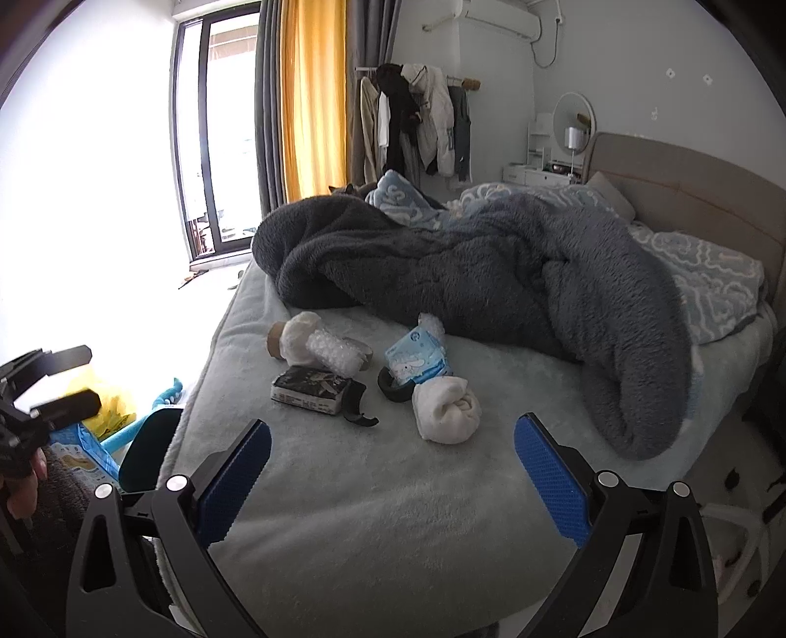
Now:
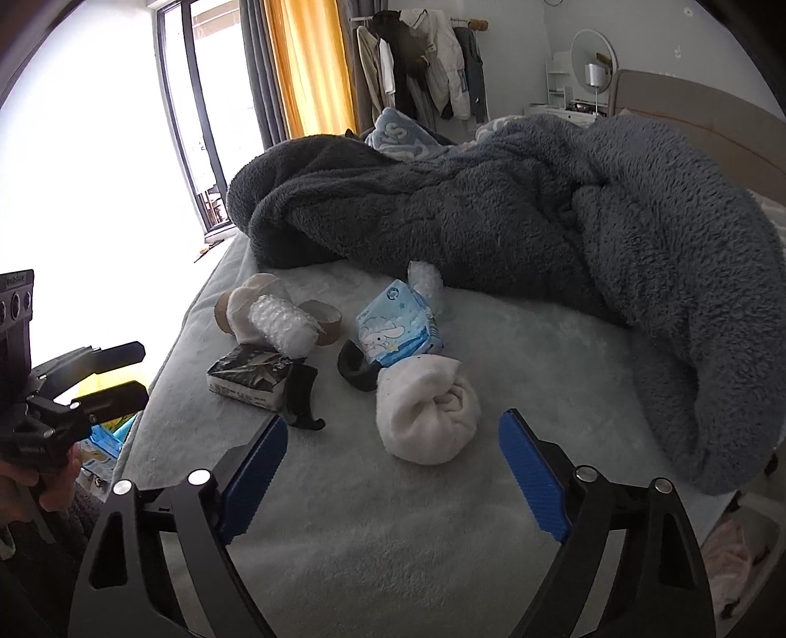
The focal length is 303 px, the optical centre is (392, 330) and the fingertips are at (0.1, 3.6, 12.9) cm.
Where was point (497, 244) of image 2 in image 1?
[486, 304]
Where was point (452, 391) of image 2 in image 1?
[463, 398]
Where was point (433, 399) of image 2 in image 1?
[453, 402]
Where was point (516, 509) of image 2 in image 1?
[509, 472]
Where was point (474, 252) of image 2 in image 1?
[469, 309]
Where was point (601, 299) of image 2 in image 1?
[559, 344]
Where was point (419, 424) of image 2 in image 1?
[448, 415]
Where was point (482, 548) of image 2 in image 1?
[491, 495]
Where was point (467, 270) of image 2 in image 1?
[462, 322]
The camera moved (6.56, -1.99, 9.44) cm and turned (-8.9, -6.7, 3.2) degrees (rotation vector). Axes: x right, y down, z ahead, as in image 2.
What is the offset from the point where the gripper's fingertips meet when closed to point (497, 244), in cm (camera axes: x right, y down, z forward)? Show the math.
Same point in image 1: (486, 304)
Lens distortion: too large to triangulate
Depth ≈ 27.1 cm
Right of the camera ≈ 10.1 cm
Down from the camera ≈ -8.4 cm
Offset = (right, down, depth) − fingertips = (10.1, -8.4, 27.1) − (0.1, 3.6, 12.9) = (10.0, -12.0, 14.2) cm
Between the fingers? no
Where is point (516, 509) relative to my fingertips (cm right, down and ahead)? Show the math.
Same point in image 1: (509, 472)
Lens distortion: too large to triangulate
Depth ≈ 13.5 cm
Right of the camera ≈ 6.8 cm
Down from the camera ≈ 9.8 cm
Offset = (right, down, depth) − fingertips = (6.8, 9.8, 13.5) − (0.1, 3.6, 12.9) = (6.7, 6.2, 0.6) cm
Between the fingers? no
